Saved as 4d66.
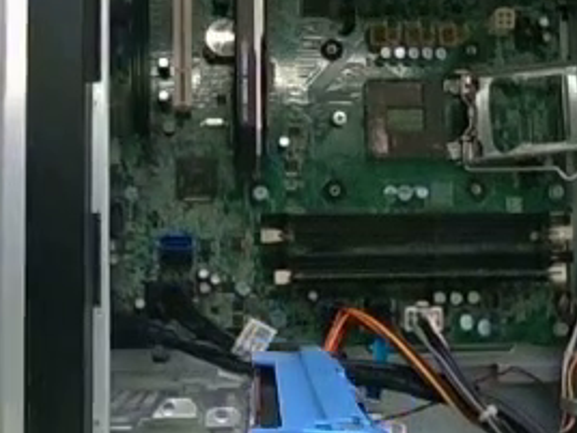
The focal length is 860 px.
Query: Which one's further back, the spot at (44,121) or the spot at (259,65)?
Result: The spot at (259,65).
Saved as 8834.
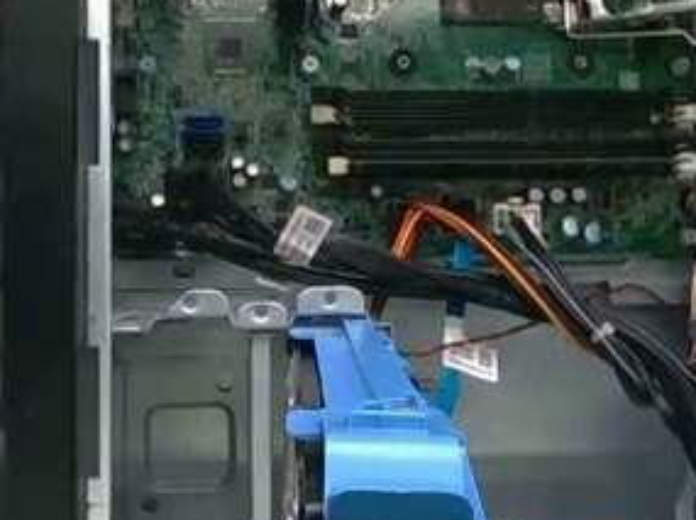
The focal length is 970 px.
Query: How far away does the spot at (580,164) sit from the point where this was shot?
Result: 39.3 cm.
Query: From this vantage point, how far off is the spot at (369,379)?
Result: 15.6 cm.
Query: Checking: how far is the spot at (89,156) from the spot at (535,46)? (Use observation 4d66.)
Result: 27.7 cm.
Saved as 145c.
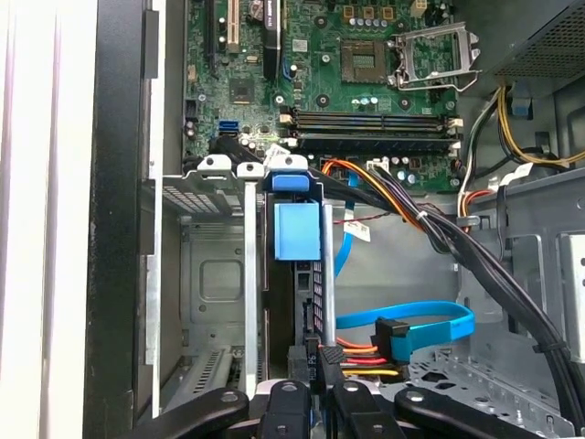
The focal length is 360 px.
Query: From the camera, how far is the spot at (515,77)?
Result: 30.9 cm.
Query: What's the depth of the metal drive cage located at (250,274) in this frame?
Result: 16.7 cm.
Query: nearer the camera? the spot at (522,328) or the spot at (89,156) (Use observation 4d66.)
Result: The spot at (89,156).
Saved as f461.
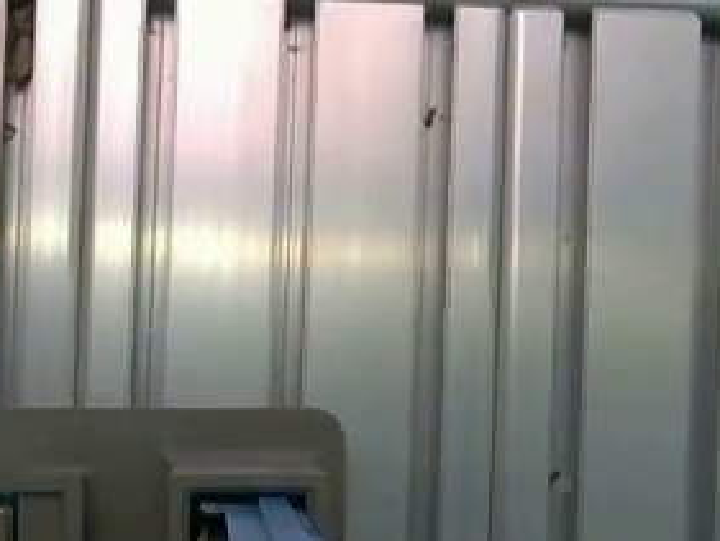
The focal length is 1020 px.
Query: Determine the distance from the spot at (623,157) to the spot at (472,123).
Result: 4.5 cm.
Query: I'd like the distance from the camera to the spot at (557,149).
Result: 30.7 cm.
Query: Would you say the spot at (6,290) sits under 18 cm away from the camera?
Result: No.
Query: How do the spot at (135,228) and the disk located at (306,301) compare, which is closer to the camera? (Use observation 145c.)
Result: The spot at (135,228).
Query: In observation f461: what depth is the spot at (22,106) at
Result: 28.8 cm.
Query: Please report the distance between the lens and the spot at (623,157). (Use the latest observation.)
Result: 30.9 cm.
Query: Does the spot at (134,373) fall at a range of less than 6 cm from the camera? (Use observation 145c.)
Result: No.
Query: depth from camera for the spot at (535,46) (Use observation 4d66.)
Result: 46.4 cm.
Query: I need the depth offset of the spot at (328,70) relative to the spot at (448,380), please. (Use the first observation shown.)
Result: 6.4 cm.
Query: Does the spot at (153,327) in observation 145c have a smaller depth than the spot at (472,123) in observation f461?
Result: Yes.
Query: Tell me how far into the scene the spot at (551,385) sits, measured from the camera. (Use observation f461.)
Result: 29.9 cm.
